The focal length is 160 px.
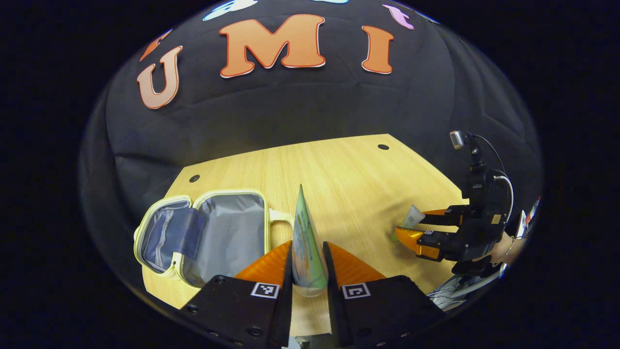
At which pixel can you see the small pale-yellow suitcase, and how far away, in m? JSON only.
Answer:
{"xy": [208, 235], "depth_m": 0.324}

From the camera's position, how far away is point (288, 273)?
0.282ft

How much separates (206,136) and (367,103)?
752 millimetres

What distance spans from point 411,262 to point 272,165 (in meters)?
0.587

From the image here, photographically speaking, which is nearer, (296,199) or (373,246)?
(373,246)

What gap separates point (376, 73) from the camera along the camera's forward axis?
1.578 ft

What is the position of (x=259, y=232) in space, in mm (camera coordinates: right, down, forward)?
(-122, 153, 347)

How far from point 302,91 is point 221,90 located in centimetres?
31.4

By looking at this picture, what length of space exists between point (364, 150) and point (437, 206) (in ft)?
1.336

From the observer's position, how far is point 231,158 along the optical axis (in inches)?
26.27

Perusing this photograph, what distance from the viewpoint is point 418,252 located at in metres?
0.184

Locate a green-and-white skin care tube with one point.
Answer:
(304, 243)

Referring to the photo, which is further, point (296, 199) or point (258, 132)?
point (258, 132)

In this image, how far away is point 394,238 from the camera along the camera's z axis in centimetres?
30.7

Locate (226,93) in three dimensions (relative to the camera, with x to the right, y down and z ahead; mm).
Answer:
(-312, -361, 442)

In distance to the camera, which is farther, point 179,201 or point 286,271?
point 179,201

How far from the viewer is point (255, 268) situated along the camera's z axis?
0.285 feet

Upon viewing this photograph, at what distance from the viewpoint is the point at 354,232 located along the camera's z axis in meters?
0.336

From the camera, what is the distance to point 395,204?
0.391m
